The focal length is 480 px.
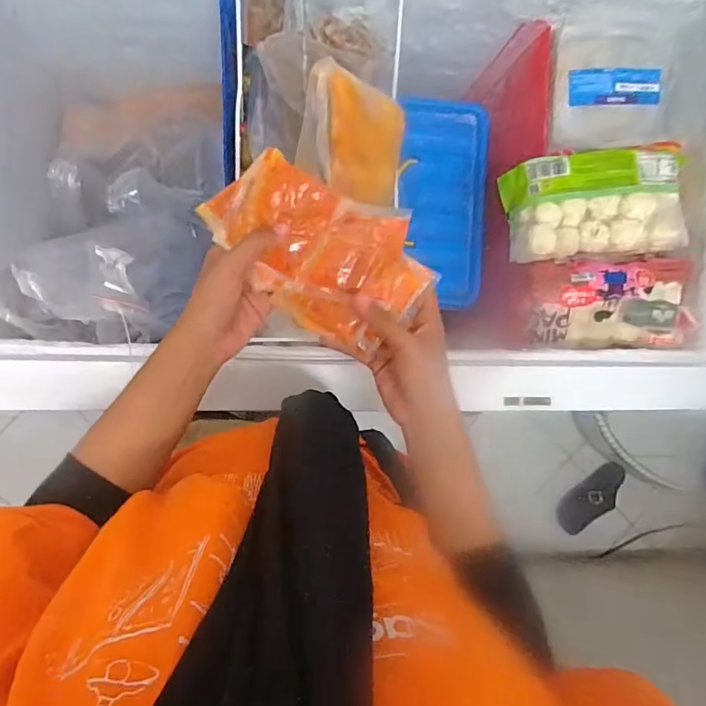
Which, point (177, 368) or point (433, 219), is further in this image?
point (433, 219)

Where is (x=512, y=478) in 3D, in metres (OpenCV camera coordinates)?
(0.505, 0.409, 1.589)

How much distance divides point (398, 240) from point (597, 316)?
0.418 meters

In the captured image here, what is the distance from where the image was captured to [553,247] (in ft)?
2.219

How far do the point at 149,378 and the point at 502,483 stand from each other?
1462 millimetres

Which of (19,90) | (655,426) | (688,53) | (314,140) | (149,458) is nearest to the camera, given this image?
(149,458)

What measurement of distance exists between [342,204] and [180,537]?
0.280 m

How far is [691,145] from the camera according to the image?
0.734 metres

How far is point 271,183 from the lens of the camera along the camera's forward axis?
38.8 centimetres

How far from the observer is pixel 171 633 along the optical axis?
18.3cm

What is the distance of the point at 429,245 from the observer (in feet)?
2.775

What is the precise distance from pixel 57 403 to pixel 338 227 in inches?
14.98

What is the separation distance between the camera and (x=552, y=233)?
673 mm

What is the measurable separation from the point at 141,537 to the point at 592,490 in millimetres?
1465

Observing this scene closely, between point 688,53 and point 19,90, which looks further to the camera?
point 688,53

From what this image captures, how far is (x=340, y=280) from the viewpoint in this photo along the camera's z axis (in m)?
0.416

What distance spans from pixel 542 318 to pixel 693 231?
0.767ft

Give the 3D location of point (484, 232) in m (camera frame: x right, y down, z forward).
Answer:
(0.217, -0.199, 0.859)

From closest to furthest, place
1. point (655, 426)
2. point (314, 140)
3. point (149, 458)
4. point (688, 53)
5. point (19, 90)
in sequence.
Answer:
point (149, 458) < point (314, 140) < point (19, 90) < point (688, 53) < point (655, 426)

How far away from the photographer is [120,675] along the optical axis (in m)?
0.168

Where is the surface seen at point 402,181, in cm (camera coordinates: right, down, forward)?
(7.8, -28.7, 85.0)

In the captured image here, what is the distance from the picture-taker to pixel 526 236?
0.687 m

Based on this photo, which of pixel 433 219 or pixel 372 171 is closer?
pixel 372 171
